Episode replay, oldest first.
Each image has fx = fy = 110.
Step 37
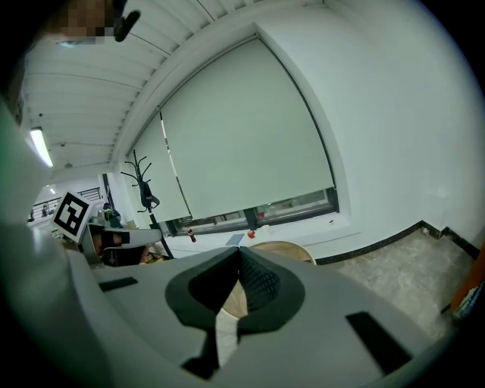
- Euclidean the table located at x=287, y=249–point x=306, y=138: 0.905 metres
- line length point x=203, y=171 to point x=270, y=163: 0.767 metres
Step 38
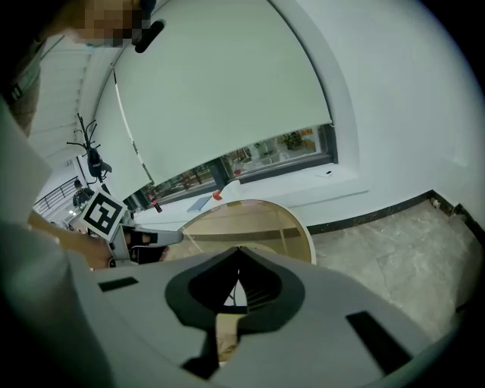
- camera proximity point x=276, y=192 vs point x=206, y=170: Point x=276, y=192
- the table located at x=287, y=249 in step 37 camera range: 0.745 metres
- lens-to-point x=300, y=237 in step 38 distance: 0.277 metres
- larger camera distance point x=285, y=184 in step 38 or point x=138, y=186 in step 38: Point x=138, y=186 in step 38
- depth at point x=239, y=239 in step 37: 1.166 metres
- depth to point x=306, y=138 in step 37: 0.857 metres
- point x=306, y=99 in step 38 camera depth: 0.497 metres
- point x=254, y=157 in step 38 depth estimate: 1.016 metres
